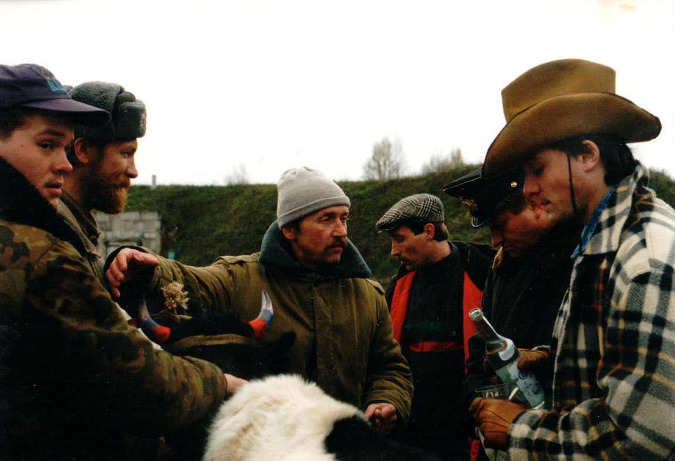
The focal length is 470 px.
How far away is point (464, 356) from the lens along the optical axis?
130 inches

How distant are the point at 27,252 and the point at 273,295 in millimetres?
1441

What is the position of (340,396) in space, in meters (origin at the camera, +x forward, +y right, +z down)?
(2.56, 0.02, 0.89)

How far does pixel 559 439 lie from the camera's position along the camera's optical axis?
1422 millimetres

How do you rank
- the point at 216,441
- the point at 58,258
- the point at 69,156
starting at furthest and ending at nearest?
the point at 69,156 → the point at 216,441 → the point at 58,258

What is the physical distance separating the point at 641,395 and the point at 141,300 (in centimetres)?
189

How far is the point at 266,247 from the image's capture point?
2.79 meters

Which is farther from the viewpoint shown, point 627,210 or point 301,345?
point 301,345

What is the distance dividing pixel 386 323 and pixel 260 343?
862 mm

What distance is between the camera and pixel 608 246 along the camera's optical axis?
4.75 ft

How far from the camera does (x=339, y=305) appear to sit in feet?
8.81

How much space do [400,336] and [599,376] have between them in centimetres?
225

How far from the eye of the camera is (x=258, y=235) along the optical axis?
39.2 feet

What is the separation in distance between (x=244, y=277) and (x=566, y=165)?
1.77m

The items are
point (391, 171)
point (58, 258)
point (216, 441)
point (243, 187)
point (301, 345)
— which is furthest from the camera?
point (243, 187)

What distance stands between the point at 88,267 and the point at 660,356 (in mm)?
1636

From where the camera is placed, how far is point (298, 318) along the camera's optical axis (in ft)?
8.51

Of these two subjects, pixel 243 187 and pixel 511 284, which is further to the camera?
pixel 243 187

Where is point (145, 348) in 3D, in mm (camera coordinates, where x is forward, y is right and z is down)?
(1489, -603, 371)

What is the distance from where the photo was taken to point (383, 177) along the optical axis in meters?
11.6

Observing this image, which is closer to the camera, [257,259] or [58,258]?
[58,258]

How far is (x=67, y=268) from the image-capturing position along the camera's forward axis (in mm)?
1378

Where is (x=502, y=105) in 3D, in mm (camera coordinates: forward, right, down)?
(2053, 715, -541)
